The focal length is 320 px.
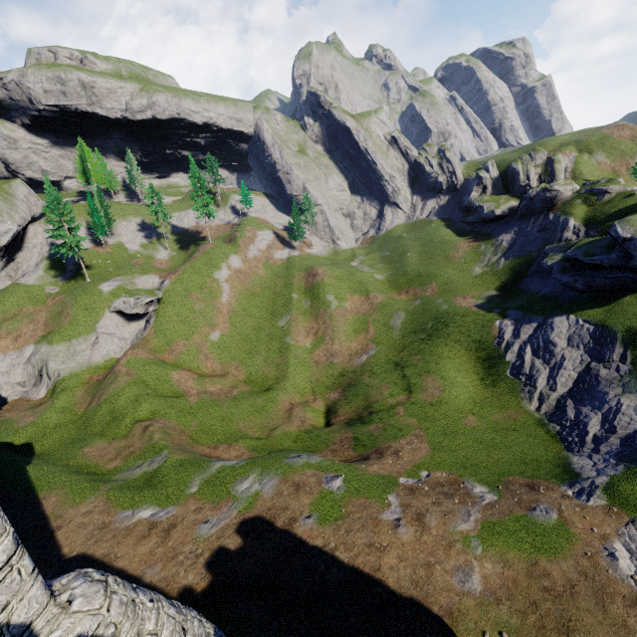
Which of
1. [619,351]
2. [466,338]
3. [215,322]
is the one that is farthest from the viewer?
[215,322]

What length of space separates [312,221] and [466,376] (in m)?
47.8

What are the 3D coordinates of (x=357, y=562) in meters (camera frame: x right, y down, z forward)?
(2.23, 13.87, 18.08)

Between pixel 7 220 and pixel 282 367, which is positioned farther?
pixel 7 220

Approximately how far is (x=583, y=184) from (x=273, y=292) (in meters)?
55.1

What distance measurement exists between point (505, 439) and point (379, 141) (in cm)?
7271

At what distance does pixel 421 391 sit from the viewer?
123 ft

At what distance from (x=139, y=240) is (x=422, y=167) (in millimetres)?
65344

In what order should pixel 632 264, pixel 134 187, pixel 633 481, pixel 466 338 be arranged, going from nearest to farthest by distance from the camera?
1. pixel 633 481
2. pixel 632 264
3. pixel 466 338
4. pixel 134 187

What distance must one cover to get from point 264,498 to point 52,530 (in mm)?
14792

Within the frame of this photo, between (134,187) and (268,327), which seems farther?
(134,187)

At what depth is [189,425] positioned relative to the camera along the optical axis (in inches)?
1398

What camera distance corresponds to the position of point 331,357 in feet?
158

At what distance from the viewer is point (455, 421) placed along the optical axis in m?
32.7

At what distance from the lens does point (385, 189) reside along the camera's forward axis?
251 feet

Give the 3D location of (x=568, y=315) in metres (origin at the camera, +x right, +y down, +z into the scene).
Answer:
(28.00, -0.39, 35.62)

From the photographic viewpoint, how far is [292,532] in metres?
20.3

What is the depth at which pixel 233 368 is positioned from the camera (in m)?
47.9

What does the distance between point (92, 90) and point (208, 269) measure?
45386 millimetres

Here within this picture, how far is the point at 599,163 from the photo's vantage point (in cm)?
5906

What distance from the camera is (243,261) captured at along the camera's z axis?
210 ft

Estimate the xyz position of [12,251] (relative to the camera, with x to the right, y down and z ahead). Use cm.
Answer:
(-5366, -1178, 5584)

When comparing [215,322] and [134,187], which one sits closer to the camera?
[215,322]
